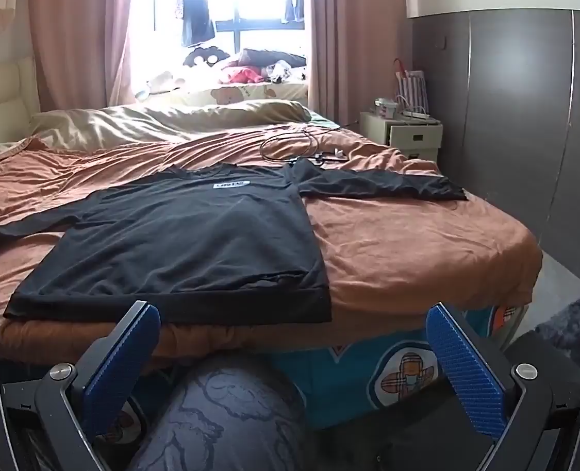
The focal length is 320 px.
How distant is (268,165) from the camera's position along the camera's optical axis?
3.138ft

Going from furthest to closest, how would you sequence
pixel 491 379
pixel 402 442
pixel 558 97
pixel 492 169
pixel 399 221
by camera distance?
pixel 492 169 → pixel 558 97 → pixel 399 221 → pixel 402 442 → pixel 491 379

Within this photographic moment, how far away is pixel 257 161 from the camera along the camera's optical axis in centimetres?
101.5

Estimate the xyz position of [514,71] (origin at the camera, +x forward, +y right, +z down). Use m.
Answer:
(1.252, 1.147, -0.826)

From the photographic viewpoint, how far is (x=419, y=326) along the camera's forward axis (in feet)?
1.584

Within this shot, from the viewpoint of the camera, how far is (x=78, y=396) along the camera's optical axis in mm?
67

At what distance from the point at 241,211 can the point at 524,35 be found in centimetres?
162.1

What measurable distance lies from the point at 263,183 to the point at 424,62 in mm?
1871

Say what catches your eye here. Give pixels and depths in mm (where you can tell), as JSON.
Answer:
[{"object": "loose cable", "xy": [297, 147]}, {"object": "shirt", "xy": [194, 247], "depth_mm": 534}]

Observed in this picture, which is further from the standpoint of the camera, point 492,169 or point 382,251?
point 492,169

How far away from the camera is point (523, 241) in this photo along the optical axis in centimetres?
54.8

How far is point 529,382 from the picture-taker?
0.218ft

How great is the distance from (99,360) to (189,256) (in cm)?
43.9

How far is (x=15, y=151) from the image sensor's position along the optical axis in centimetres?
98.5

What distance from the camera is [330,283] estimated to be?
46.9cm

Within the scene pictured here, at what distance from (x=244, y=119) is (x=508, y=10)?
5.015 feet

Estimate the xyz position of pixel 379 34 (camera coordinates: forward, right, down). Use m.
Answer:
(1.768, 0.567, -1.270)

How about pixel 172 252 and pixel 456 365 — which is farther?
pixel 172 252
